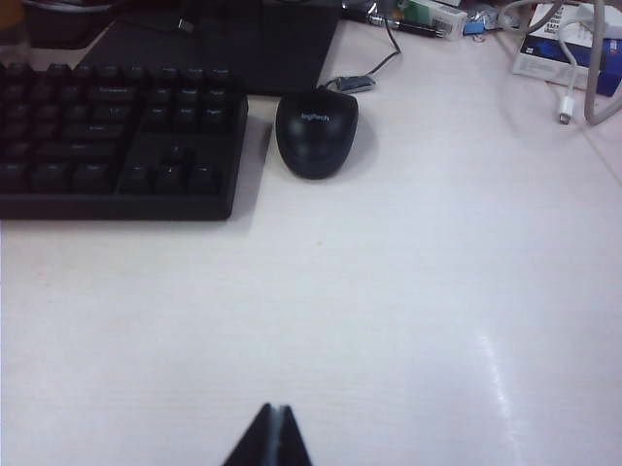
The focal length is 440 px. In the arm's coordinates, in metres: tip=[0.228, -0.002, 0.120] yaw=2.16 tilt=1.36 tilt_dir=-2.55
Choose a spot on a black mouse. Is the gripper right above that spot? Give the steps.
Black mouse: pixel (316, 120)
Where the gripper would land: below the picture
Gap right in the picture ≈ 0.005 m
Gap up in the picture ≈ 0.243 m
Picture right, in the arm's axes = (cos(yaw), sin(yaw)) = (cos(2.16), sin(2.16)) = (-0.556, 0.831)
Picture up, in the arm's axes = (-sin(yaw), cos(yaw)) = (-0.831, -0.556)
Move = gap right × picture right + gap up × picture up = 0.005 × (-0.556, 0.831) + 0.243 × (-0.831, -0.556) = (-0.205, -0.131) m
Target = tip + move = (0.228, -0.002) + (-0.205, -0.131) = (0.023, -0.133) m
Length of the move = √((-0.205)² + (-0.131)²) = 0.243 m
Lined up (within 0.02 m)? 0.243 ≥ 0.02, so no
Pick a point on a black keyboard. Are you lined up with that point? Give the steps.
Black keyboard: pixel (111, 141)
Where the gripper would land: below the picture
Gap right in the picture ≈ -0.126 m
Gap up in the picture ≈ 0.206 m
Picture right, in the arm's axes = (cos(yaw), sin(yaw)) = (cos(2.16), sin(2.16)) = (-0.556, 0.831)
Picture up, in the arm's axes = (-sin(yaw), cos(yaw)) = (-0.831, -0.556)
Move = gap right × picture right + gap up × picture up = -0.126 × (-0.556, 0.831) + 0.206 × (-0.831, -0.556) = (-0.101, -0.219) m
Target = tip + move = (0.228, -0.002) + (-0.101, -0.219) = (0.127, -0.221) m
Length of the move = √((-0.101)² + (-0.219)²) = 0.241 m
Lined up (within 0.02 m)? 0.241 ≥ 0.02, so no
